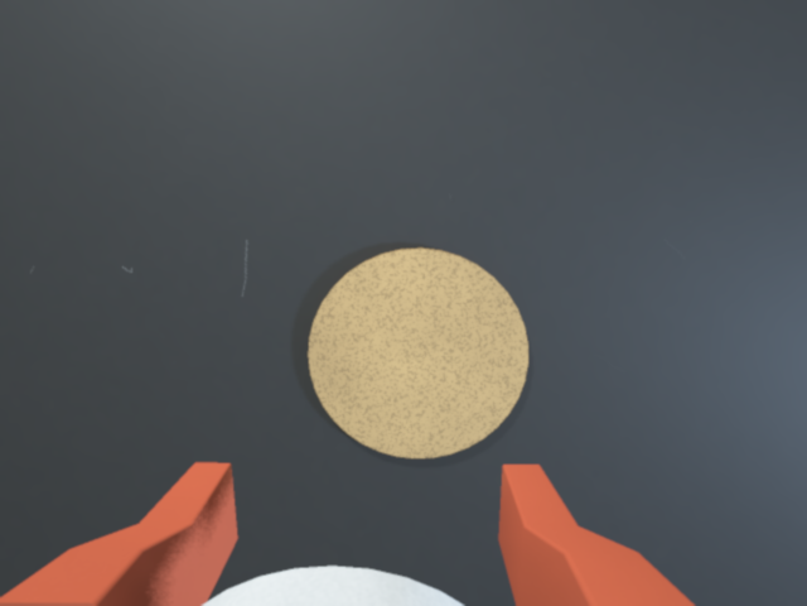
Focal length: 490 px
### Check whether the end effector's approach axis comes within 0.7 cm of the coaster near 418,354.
nope

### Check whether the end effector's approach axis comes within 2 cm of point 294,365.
nope

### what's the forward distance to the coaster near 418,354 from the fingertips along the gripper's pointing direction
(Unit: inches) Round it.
roughly 4 in

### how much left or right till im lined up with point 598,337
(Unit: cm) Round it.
right 10 cm

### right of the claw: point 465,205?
yep

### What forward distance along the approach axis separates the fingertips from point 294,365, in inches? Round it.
roughly 4 in

